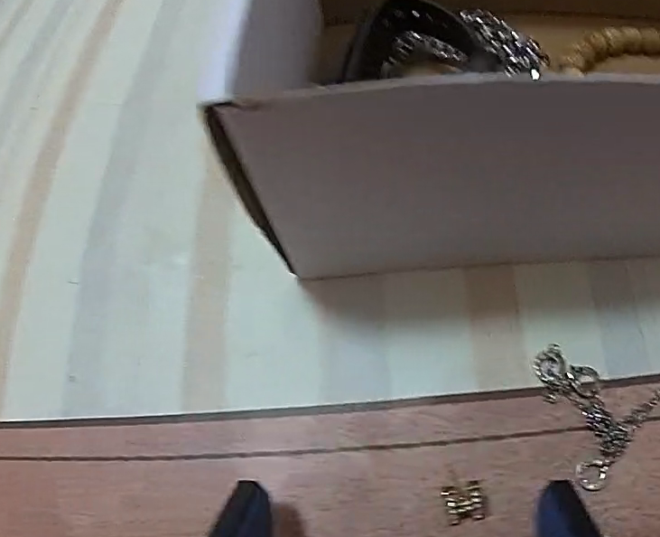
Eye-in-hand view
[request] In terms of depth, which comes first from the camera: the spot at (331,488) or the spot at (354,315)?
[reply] The spot at (331,488).
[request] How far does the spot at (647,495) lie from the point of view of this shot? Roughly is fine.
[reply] 0.11 m.
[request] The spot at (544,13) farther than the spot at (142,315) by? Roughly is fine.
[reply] 0.03 m.
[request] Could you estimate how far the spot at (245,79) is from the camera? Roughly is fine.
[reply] 0.11 m.
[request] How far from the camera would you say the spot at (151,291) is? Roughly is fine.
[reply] 0.17 m.
